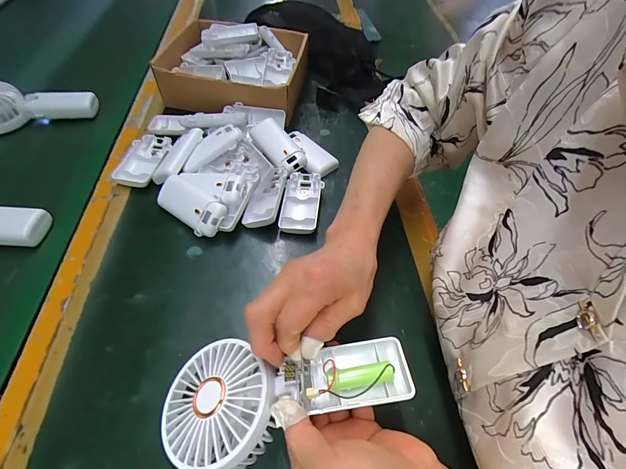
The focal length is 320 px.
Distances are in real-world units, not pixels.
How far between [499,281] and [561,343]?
5.1 cm

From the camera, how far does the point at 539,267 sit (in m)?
0.200

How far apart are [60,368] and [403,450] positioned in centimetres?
29.3

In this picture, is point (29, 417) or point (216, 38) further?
point (216, 38)

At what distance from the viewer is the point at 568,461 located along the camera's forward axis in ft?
0.531

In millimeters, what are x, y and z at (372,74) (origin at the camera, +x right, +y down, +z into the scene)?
(109, -295, 585)

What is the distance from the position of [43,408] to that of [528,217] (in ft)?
1.293

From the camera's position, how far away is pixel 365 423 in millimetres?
230

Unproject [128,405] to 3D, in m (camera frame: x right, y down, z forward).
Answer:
(-0.156, 0.144, 0.269)

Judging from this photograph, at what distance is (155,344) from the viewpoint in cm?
29.7

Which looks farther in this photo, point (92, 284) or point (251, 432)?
point (92, 284)

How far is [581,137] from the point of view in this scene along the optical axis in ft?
0.564

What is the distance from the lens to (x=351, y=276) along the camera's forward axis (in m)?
0.232

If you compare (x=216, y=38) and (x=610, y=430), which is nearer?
(x=610, y=430)

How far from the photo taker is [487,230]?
240 mm

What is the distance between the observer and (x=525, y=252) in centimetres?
20.4

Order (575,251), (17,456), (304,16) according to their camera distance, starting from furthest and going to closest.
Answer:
(304,16), (17,456), (575,251)

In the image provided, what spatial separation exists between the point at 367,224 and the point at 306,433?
160mm

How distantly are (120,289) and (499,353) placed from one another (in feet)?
1.126

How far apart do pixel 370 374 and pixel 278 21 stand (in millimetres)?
739

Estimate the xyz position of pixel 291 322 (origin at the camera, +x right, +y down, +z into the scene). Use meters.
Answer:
(-0.015, 0.060, 0.216)

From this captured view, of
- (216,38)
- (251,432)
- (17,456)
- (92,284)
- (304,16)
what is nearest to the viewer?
(251,432)

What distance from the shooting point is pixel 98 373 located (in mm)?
279
